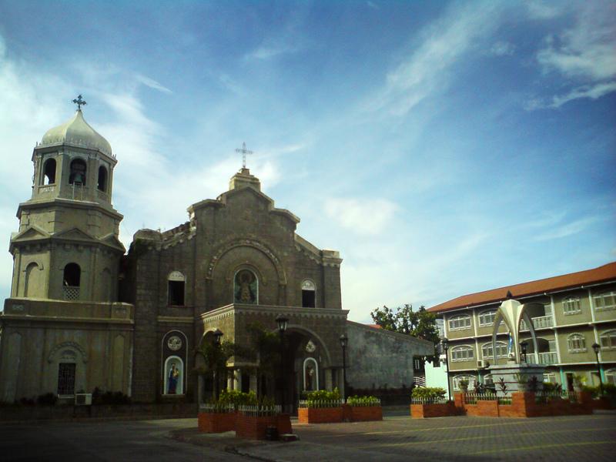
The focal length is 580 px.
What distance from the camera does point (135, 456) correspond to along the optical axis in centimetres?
1451

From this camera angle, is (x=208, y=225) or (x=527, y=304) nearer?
(x=208, y=225)

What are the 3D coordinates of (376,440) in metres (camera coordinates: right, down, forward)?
(2.00, 6.14, 17.11)

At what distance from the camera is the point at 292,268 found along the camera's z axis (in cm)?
3950

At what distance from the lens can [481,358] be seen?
50.7 m

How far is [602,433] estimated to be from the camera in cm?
1631

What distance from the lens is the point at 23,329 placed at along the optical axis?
31.3 metres

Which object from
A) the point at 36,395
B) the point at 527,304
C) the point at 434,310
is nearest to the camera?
the point at 36,395

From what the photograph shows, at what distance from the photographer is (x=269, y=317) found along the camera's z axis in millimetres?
31875

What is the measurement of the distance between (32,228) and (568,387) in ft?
127

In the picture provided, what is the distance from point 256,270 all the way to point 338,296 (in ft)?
20.4

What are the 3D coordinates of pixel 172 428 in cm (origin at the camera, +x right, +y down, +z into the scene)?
(-565, 821, 2422)

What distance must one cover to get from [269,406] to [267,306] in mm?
13643

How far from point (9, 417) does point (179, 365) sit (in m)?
9.46

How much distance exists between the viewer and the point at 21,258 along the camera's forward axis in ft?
115

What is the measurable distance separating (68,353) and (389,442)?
73.1 feet

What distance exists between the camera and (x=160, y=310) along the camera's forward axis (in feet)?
115

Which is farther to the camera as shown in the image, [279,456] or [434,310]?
[434,310]

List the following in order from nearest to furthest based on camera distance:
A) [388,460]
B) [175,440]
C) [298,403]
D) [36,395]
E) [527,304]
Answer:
[388,460]
[175,440]
[36,395]
[298,403]
[527,304]

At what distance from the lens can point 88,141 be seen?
37.4m

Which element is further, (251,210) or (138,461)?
(251,210)

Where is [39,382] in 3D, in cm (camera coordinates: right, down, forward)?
(-1429, 806, 3102)

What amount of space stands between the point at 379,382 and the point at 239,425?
2071cm
